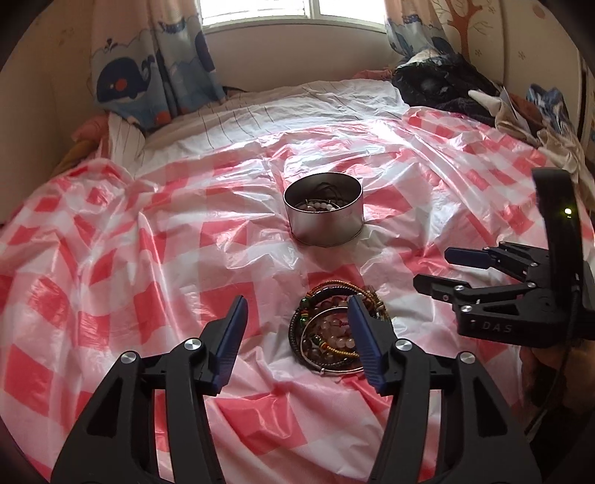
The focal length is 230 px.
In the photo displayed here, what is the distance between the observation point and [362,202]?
0.26m

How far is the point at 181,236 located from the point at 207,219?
4.2 cm

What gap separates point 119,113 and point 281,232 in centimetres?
79.0

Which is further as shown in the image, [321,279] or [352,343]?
[321,279]

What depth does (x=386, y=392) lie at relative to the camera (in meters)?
0.06

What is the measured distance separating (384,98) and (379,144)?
0.54m

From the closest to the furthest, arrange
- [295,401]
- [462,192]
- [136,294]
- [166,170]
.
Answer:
[295,401], [136,294], [462,192], [166,170]

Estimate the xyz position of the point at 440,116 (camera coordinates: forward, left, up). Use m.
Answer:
(0.507, -0.431, 0.377)

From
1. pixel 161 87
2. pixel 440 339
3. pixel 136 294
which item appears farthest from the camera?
pixel 161 87

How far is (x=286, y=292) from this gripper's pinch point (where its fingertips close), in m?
0.08

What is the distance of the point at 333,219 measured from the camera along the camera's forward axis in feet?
0.81

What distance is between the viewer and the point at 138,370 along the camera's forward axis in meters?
0.06

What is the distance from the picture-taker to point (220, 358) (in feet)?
0.25

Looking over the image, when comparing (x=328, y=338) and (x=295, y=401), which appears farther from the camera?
(x=328, y=338)

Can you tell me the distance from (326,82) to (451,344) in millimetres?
1072

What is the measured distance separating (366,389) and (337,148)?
1.382 ft

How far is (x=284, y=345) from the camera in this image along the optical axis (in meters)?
0.18

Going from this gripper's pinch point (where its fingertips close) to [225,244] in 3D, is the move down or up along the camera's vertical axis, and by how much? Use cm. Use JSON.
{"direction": "up", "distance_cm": 3.4}

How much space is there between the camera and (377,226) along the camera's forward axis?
0.906ft

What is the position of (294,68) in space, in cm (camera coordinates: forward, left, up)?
(90.2, 0.8, 86.8)

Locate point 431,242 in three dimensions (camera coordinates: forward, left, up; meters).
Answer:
(0.242, -0.163, 0.001)

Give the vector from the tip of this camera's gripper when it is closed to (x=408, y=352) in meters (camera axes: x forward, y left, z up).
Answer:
(-0.062, -0.041, -0.004)

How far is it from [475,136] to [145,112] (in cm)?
109.1

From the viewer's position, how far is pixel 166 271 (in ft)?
0.76

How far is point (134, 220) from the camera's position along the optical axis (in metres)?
0.34

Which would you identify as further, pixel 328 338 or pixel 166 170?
pixel 166 170

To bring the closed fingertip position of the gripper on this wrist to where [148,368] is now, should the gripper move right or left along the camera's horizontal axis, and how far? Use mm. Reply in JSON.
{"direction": "left", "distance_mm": 56}
